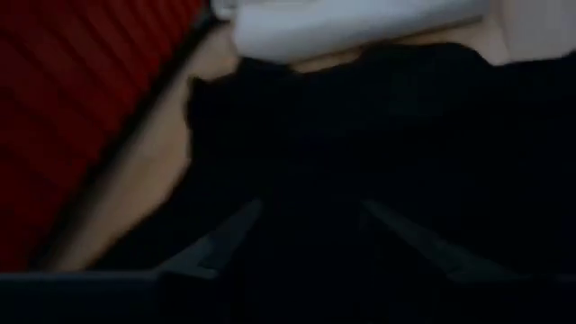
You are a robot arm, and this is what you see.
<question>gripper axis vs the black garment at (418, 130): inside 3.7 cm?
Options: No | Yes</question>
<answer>No</answer>
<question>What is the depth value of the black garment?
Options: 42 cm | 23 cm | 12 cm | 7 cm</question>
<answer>23 cm</answer>
